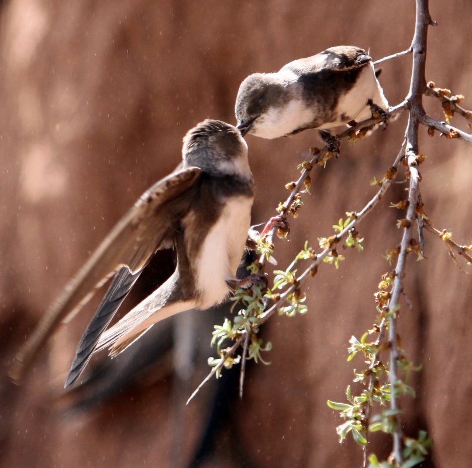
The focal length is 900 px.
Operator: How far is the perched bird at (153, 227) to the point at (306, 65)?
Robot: Around 13.8 centimetres.
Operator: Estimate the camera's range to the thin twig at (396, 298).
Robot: Around 34.4 centimetres.
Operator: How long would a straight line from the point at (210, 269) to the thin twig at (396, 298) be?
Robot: Around 11.8 centimetres.
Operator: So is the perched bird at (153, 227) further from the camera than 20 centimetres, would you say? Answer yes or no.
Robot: Yes.
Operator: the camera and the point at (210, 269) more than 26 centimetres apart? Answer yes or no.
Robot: Yes.
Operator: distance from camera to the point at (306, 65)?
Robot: Around 48.4 centimetres.
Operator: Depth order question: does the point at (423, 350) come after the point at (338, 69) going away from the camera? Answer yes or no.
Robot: Yes.
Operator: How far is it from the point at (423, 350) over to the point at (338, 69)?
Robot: Around 19.3 centimetres.
